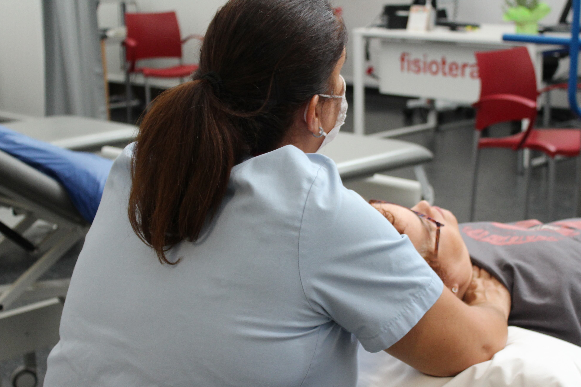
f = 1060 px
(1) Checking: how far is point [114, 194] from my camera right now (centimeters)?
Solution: Around 171.6cm
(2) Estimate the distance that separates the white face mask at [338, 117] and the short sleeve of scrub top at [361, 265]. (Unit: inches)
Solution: Around 12.0in
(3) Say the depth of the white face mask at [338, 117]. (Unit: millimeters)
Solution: Around 1741mm
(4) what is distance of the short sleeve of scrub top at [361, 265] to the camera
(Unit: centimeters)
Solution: Around 155.8cm
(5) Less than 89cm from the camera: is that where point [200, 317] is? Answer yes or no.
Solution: No
